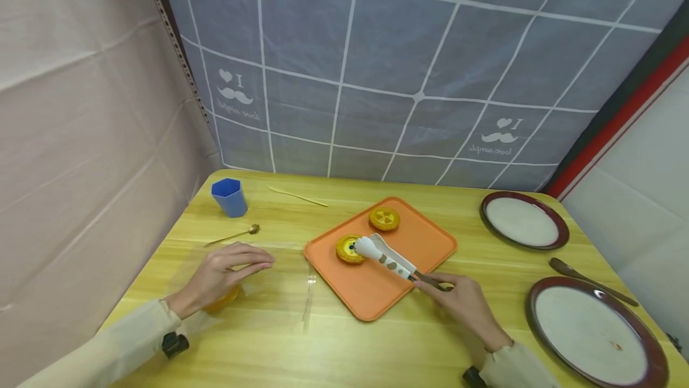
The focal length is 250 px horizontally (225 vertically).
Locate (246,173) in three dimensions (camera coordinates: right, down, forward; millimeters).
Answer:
(-286, -63, 723)

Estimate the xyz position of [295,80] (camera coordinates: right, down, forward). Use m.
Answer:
(-0.099, -0.248, 0.497)

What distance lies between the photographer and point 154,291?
1.519ft

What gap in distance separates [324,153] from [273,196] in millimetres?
187

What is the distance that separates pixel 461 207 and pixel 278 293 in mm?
495

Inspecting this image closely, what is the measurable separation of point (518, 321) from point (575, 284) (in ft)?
0.541

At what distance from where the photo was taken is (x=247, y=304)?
46.5 cm

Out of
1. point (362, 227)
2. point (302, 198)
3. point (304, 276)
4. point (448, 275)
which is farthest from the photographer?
point (302, 198)

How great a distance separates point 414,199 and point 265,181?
41.6 cm

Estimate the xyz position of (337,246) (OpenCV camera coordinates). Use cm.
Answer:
(-1.8, 12.5, 52.9)

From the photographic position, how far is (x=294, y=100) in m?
0.534

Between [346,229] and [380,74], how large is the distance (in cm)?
36.4

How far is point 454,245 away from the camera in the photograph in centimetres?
56.9

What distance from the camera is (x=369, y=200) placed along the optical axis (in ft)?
2.175

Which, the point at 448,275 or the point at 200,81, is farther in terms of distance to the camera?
the point at 200,81

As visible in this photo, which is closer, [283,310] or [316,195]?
[283,310]

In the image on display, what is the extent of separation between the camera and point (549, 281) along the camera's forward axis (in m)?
0.516

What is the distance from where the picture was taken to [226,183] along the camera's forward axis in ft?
1.869

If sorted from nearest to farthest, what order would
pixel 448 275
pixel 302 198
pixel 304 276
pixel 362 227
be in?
pixel 448 275 < pixel 304 276 < pixel 362 227 < pixel 302 198

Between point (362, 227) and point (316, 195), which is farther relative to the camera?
point (316, 195)

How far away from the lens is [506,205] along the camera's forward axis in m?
0.653

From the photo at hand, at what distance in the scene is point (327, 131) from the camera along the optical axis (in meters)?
0.583

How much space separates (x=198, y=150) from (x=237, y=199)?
32.4 centimetres
